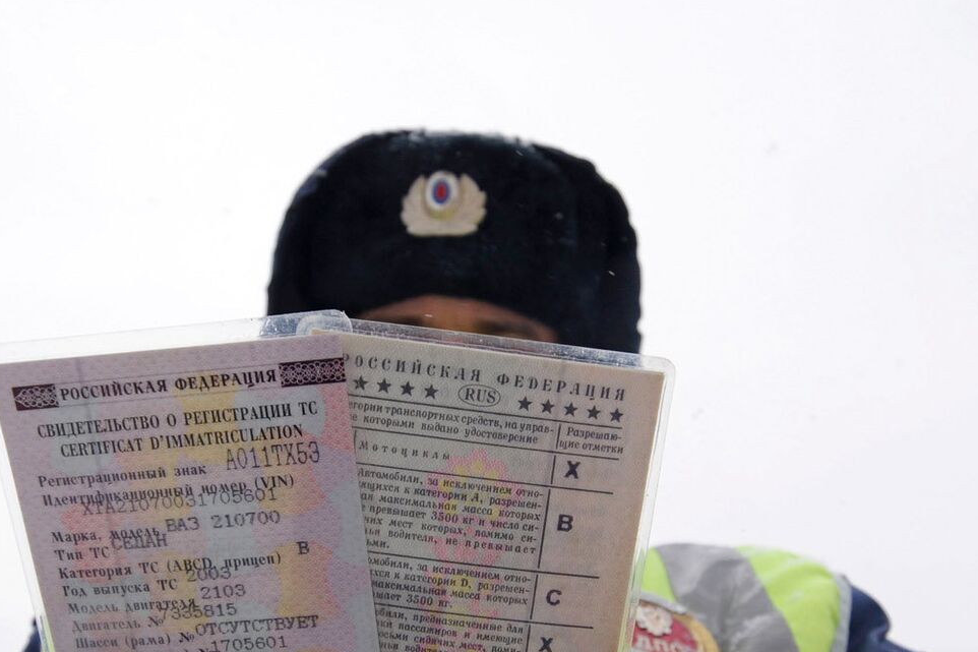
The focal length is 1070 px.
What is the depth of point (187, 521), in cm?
35.7
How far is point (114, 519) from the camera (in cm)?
35.8
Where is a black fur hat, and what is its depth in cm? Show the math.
Location: (465, 234)
Edges: (285, 215), (632, 253)
Size in pixels = √((632 - 285)² + (253 - 215)²) = 349 px
Actual size ≈ 21.2 cm
Depth = focal length · actual size / size in pixels = 1070 · 21.2 / 349 = 65.0 cm
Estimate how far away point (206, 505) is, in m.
0.356
